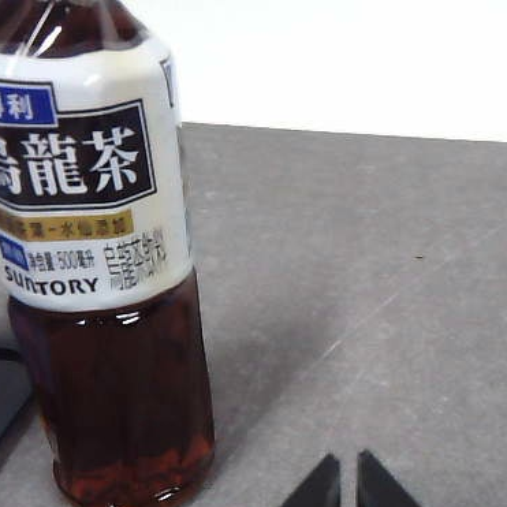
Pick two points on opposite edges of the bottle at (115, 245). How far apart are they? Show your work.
Actual span ≈ 5.9 cm
Edges: (0, 277), (187, 227)
Span in the image = √((187 − 0)² + (277 − 227)²) = 194 px
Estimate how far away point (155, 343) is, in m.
0.21
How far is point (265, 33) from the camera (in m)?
0.63
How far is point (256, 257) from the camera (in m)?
0.43
